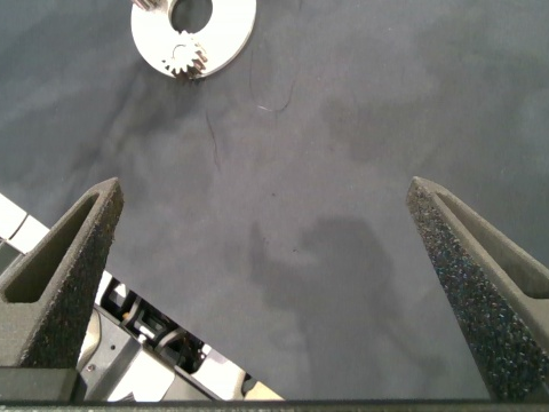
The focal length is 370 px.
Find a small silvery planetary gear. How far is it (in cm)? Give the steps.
Position in the image: (185, 61)
Edges: (175, 77), (197, 42)
Size in the image = sqrt((197 - 175)^2 + (77 - 42)^2) = 41 px
Real size ≈ 4.1 cm
Depth = focal length * real size / size in the image = 370 * 4.1 / 41 = 37.0 cm
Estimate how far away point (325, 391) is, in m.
0.349
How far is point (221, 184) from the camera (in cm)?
38.2
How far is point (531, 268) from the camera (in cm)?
8.4
